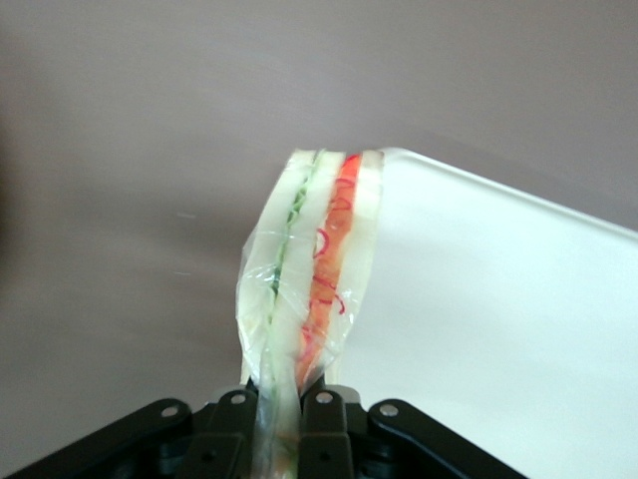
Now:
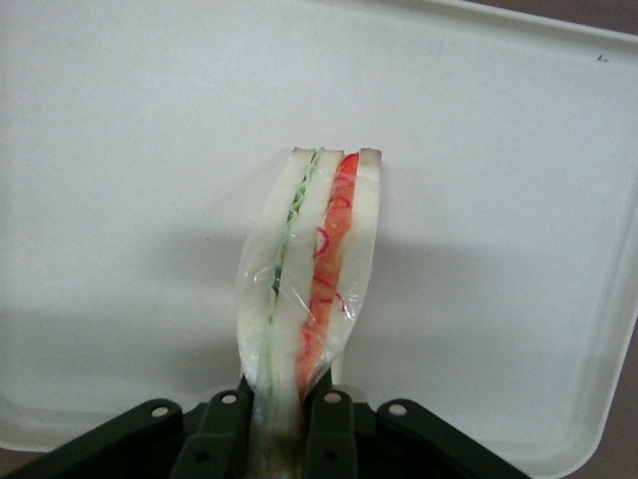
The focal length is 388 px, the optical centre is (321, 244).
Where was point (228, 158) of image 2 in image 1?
[476, 299]
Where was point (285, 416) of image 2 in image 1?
moved
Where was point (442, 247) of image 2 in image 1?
[588, 372]
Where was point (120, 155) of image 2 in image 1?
[411, 288]
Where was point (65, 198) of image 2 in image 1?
[368, 310]
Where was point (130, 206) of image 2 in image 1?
[407, 320]
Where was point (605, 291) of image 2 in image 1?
out of view
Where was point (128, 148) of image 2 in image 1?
[417, 285]
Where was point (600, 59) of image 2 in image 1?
out of view
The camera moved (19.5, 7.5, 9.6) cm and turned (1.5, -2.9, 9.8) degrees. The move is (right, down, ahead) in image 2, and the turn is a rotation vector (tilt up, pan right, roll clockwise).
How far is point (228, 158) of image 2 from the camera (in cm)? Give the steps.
Same point in image 1: (476, 299)
Lens distortion: small
Without the rotation = (476, 299) rotated by (-1.5, 2.9, -9.8) degrees = (508, 281)
Disparity in x = 508 − 228 = 280 px
Pixels from centre = 508 − 321 = 187 px
Depth = (focal length × move right − pixels from centre × move ahead) / disparity = (388 × 19.5 − 187 × 9.6) / 280 = (7566 − 1795.2) / 280 = 5770.8 / 280 = 20.6 cm
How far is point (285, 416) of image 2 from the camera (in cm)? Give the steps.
Same point in image 1: it moved, so can't triangulate
Depth ≈ 11.3 cm
